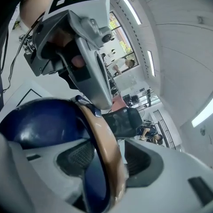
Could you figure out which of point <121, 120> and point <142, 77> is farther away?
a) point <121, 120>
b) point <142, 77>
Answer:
b
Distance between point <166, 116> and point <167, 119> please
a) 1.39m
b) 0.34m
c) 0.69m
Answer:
b
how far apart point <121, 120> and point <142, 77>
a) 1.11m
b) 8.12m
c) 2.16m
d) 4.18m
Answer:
d
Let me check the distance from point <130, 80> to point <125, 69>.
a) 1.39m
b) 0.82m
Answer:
b
